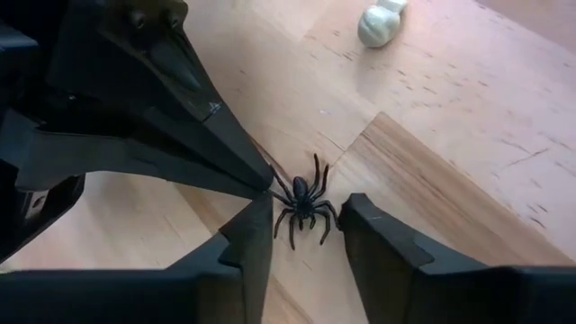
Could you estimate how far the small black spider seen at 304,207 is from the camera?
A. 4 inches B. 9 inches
A
